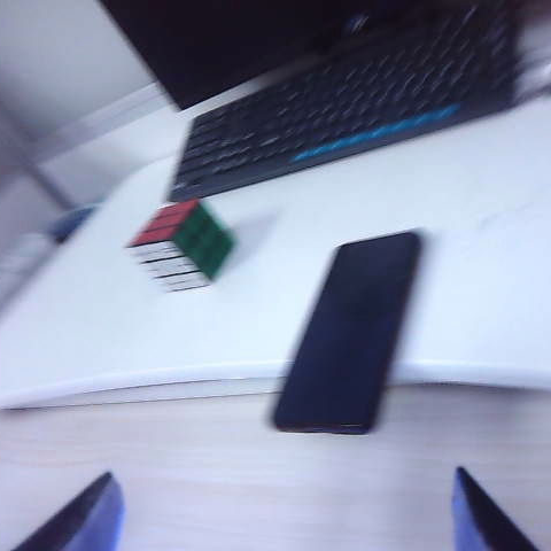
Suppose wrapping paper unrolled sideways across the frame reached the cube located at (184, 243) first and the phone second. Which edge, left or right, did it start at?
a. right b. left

b

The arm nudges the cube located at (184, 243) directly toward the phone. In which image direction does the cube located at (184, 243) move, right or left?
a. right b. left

a

